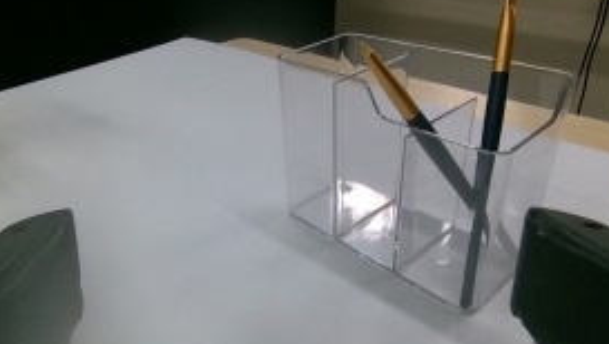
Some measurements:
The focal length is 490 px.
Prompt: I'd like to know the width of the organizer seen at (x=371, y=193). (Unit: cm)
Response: Roughly 12.8 cm.

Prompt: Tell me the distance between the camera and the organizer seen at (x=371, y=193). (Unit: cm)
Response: I'd say 23.9 cm.

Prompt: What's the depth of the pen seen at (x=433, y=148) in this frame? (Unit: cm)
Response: Estimated at 19.8 cm.

